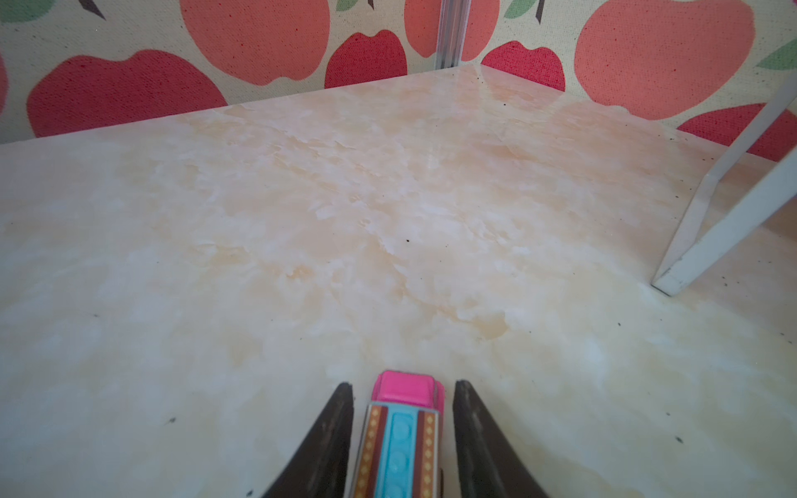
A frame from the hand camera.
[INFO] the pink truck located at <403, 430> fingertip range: 11 mm
